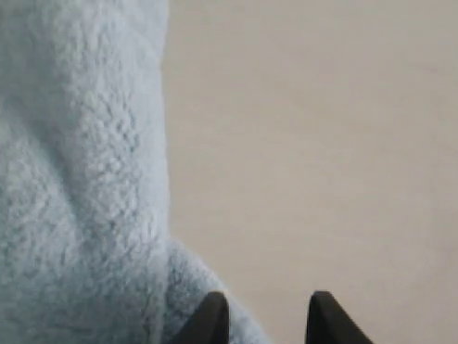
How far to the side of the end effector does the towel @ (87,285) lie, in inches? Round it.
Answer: 2 inches left.
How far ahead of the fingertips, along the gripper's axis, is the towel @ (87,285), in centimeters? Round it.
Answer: Around 1 centimeter.
